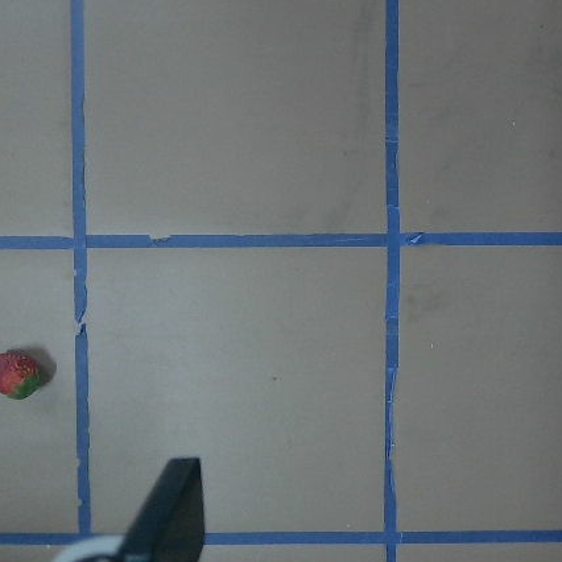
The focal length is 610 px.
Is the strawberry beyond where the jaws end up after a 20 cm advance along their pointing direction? Yes
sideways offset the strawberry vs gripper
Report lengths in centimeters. left 25
